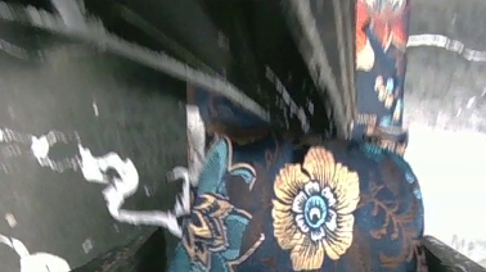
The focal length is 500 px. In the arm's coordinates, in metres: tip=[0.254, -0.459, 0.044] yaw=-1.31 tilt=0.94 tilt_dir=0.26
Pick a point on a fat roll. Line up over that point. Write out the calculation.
Fat roll: pixel (296, 255)
Going straight down, the gripper lands at: (291, 247)
Gap right in the picture ≈ 0.001 m
Gap up in the picture ≈ 0.000 m
Picture right, in the arm's axes = (cos(yaw), sin(yaw)) = (cos(-1.31), sin(-1.31)) = (0.258, -0.966)
Picture up, in the arm's axes = (-sin(yaw), cos(yaw)) = (0.966, 0.258)
Move = gap right × picture right + gap up × picture up = 0.001 × (0.258, -0.966) + 0.000 × (0.966, 0.258) = (0.000, -0.001) m
New position = tip + move = (0.254, -0.459) + (0.000, -0.001) = (0.254, -0.460) m
Length of the move = √(0.000² + (-0.001)²) = 0.001 m
Lined up already (within 0.02 m)? 0.001 < 0.02, so yes
